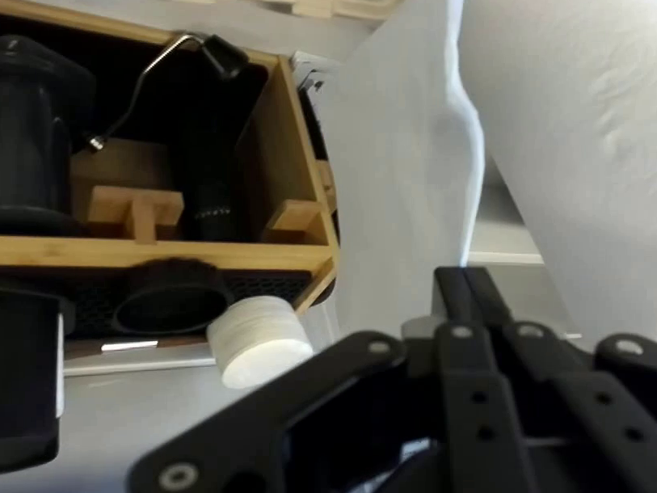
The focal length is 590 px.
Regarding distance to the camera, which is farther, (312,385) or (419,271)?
(419,271)

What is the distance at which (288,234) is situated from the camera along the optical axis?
0.423m

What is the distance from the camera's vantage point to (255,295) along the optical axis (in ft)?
1.339

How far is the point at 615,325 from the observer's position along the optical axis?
0.275m

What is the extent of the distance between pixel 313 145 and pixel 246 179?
0.259 feet

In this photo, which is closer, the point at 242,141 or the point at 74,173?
the point at 74,173

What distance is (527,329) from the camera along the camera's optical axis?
12.6 cm

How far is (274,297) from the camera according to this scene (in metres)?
0.415

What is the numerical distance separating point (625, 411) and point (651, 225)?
0.676 ft

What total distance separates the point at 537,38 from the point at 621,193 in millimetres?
109

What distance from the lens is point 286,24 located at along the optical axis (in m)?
0.454

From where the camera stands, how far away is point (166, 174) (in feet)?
1.668

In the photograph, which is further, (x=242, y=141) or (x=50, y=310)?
(x=242, y=141)

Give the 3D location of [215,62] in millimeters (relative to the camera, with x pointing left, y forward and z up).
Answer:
(81, 430, 133)

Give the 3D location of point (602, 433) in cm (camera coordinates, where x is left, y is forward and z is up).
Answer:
(-4.1, 8.7, -2.8)

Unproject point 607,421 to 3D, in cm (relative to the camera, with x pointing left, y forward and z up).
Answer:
(-4.3, 8.9, -2.7)

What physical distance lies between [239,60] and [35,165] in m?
0.159

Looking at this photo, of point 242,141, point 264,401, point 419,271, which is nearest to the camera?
point 264,401

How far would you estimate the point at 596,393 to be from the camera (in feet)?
0.316

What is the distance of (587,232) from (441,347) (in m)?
0.204

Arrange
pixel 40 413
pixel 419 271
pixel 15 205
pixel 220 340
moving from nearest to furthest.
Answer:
1. pixel 419 271
2. pixel 40 413
3. pixel 15 205
4. pixel 220 340

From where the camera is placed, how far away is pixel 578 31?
317 millimetres
